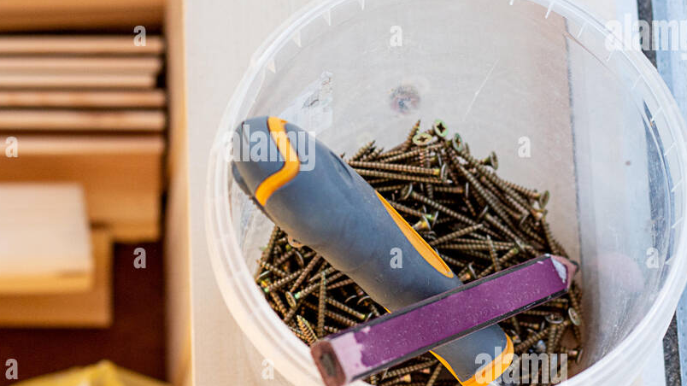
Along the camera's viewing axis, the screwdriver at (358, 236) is 52.0 centimeters out.
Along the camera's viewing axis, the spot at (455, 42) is 60.0 centimeters out.
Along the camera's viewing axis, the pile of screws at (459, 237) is 60.2 centimeters out.
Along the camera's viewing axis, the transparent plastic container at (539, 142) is 61.7 centimeters out.
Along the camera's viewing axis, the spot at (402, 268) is 53.8 centimeters out.
